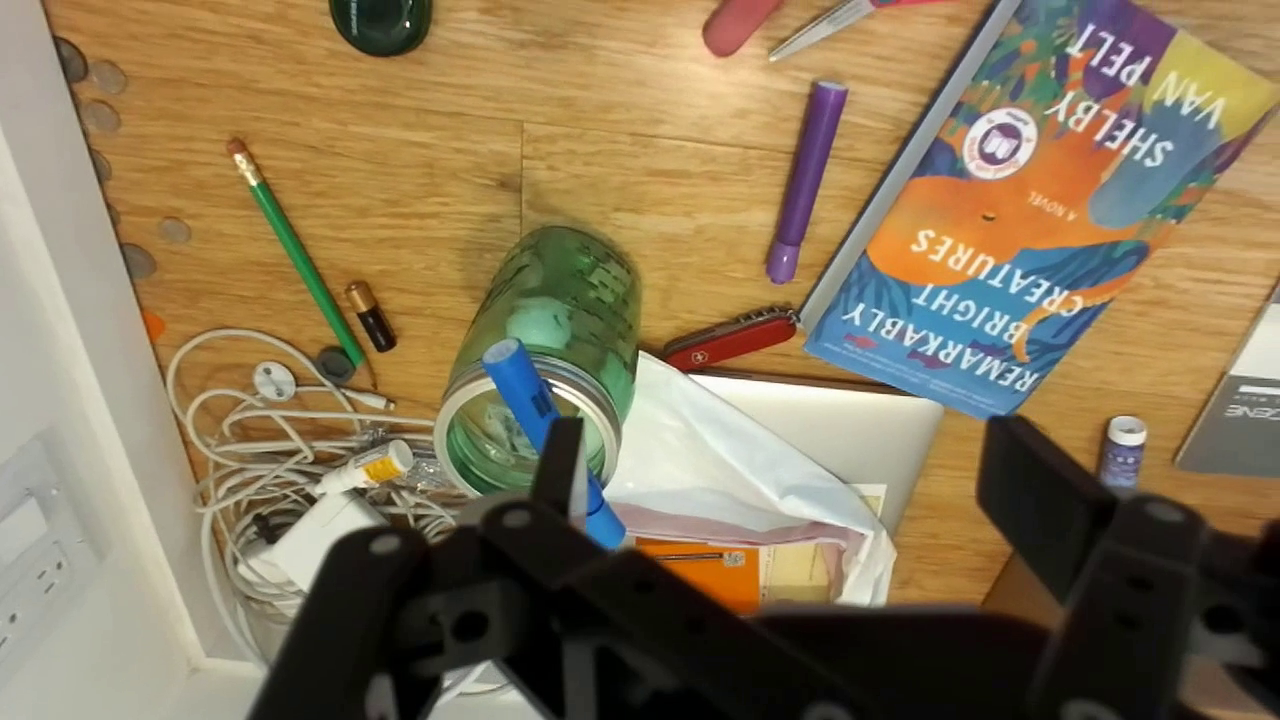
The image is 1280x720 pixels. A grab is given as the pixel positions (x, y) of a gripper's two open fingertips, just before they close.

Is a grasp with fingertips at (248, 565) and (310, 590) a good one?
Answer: No

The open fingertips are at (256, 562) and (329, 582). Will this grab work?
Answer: No

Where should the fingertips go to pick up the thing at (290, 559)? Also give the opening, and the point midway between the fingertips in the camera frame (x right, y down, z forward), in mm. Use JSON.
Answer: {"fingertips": [[262, 539], [325, 564]], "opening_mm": 49, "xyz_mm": [-264, 141, 554]}

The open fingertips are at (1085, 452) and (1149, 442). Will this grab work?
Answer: Yes

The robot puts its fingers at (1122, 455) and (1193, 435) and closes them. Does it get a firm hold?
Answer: No

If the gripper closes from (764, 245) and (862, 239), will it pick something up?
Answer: No

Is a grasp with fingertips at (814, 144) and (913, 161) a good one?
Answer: No

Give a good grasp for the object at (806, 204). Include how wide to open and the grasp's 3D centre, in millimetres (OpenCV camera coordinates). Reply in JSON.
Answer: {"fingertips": [[768, 180], [832, 192]], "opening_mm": 38, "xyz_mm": [92, -106, 434]}

